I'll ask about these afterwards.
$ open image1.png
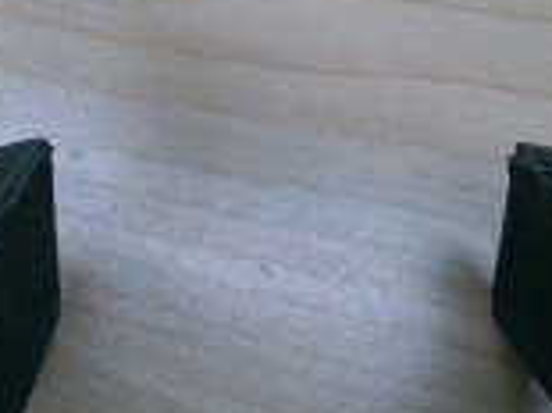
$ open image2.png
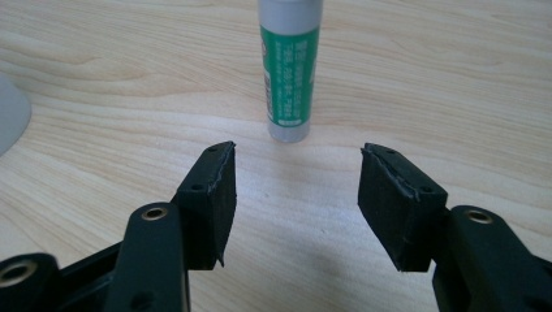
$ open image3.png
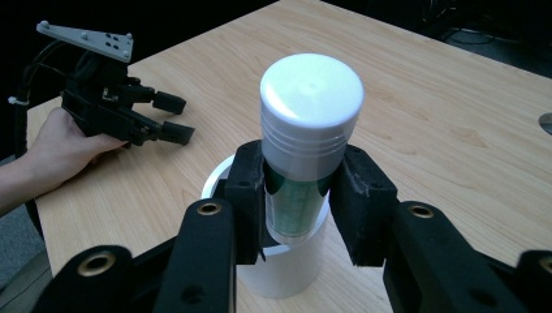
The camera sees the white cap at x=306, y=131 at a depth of 69 millimetres.
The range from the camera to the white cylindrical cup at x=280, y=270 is 184 millimetres.
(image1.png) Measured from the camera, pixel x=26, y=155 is 83 millimetres away.
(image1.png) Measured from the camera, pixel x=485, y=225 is 114 millimetres away.
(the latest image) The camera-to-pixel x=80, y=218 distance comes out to 304 millimetres.
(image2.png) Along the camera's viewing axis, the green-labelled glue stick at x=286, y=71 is 124 millimetres out.
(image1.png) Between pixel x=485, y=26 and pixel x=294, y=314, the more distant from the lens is pixel x=485, y=26.
